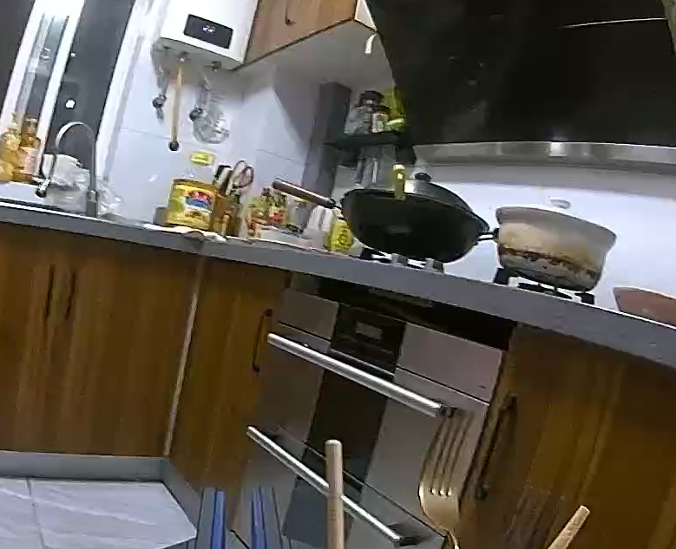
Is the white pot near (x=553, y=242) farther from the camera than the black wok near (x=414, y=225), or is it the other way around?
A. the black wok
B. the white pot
A.
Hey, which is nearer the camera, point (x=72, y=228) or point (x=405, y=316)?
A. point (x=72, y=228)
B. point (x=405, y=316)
B.
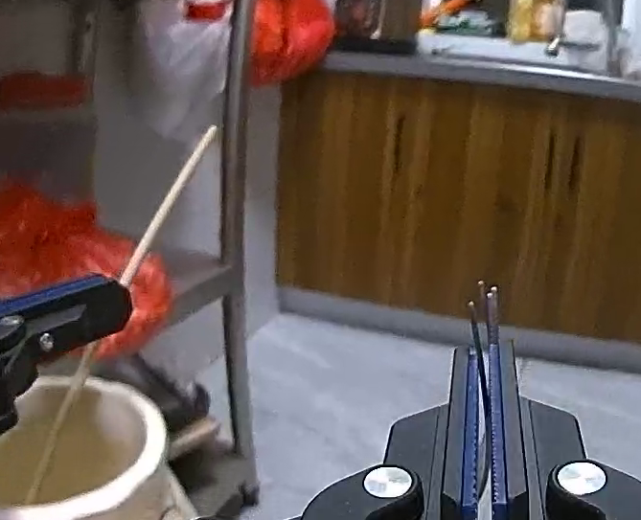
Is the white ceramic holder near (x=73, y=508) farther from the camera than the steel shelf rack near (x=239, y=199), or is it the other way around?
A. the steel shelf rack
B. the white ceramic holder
A.
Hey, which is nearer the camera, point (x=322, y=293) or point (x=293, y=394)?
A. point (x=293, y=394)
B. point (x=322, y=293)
A.
